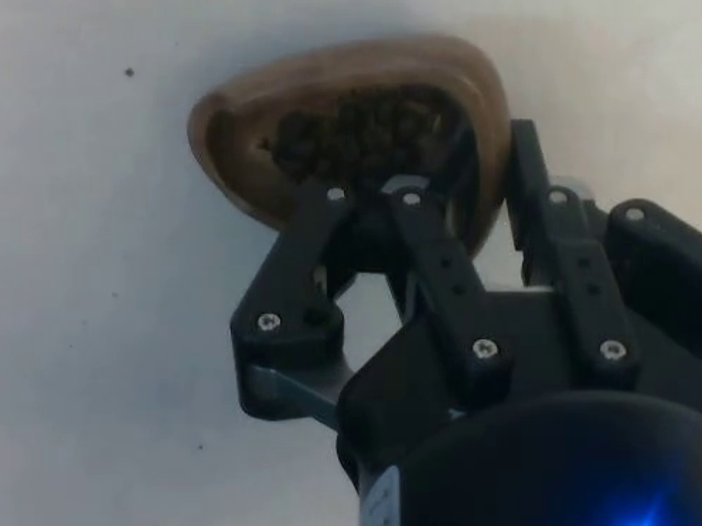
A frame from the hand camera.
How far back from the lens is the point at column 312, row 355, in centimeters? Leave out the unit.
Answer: 15.7
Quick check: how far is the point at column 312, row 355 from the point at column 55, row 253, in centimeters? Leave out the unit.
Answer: 21.6
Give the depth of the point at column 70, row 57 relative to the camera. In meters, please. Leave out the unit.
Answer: 0.292
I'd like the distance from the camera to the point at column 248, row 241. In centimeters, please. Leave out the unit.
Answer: 32.8
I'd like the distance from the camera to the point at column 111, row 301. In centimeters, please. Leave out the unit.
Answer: 35.4
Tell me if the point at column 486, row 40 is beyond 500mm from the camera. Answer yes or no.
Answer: no
